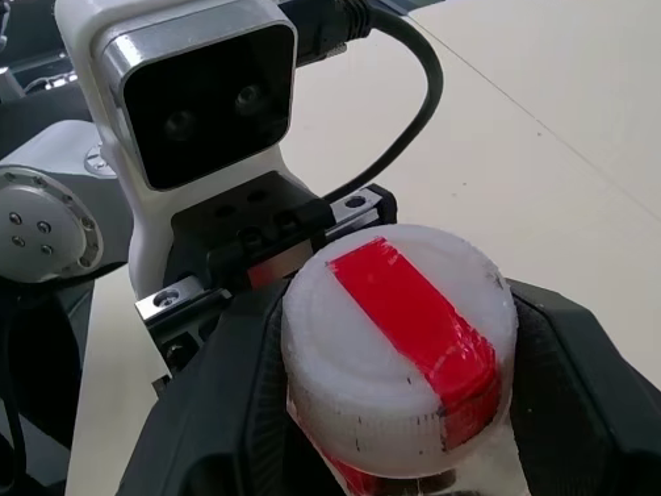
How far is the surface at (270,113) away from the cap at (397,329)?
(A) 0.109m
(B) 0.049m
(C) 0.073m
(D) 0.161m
(C)
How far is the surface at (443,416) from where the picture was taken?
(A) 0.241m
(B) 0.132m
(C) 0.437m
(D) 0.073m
(D)
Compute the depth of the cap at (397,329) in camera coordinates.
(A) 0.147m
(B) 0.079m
(B)
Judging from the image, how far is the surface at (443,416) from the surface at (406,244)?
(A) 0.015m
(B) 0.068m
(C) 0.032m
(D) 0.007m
(C)
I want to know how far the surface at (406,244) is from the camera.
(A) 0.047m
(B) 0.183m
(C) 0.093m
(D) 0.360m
(C)
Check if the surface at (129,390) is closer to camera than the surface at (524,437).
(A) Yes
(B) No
(B)
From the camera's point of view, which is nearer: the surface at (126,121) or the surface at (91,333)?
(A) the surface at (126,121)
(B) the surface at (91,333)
(A)
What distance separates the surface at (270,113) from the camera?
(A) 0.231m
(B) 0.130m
(B)
